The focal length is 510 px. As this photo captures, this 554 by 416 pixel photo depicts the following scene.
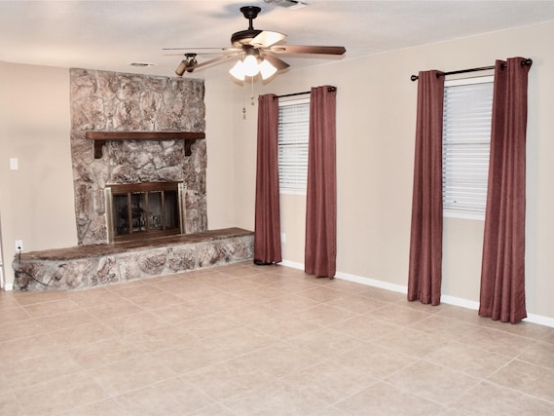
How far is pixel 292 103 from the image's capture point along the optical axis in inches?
241

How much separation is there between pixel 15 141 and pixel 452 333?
4.72m

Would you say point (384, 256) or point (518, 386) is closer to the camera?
point (518, 386)

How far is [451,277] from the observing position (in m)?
4.69

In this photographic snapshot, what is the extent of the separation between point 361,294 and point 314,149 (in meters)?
1.71

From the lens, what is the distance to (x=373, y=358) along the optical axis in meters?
3.53

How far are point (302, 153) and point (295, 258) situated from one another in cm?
130

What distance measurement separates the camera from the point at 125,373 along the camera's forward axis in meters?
3.30

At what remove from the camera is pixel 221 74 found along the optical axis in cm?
627

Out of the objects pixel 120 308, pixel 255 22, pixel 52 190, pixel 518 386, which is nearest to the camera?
pixel 518 386

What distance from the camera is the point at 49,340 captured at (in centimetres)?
391

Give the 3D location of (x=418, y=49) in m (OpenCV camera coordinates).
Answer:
(1.33, -1.50, 4.78)

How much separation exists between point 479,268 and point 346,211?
1.58 metres

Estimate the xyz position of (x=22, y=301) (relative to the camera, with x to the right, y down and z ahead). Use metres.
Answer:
(-2.48, 0.91, 4.93)

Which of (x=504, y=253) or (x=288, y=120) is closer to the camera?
(x=504, y=253)

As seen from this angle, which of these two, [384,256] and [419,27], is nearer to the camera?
[419,27]

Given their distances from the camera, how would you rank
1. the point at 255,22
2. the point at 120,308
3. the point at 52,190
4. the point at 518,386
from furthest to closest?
the point at 52,190 → the point at 120,308 → the point at 255,22 → the point at 518,386

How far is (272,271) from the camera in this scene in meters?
6.11

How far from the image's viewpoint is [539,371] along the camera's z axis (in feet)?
10.8

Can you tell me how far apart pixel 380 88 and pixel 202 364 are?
10.6 ft

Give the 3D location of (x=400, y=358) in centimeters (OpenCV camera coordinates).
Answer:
(86, 104, 352)

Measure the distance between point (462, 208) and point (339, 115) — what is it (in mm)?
1723

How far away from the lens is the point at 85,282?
17.7 feet
